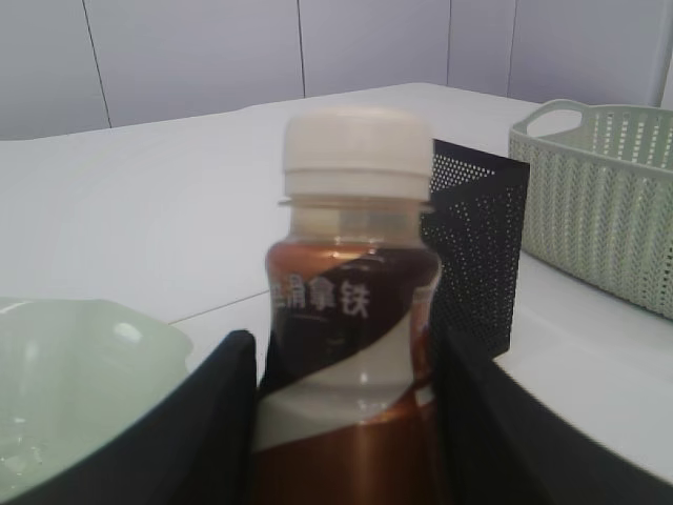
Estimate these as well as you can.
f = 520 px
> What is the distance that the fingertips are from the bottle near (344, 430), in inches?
1.0 inches
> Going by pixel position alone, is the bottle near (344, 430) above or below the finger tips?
below
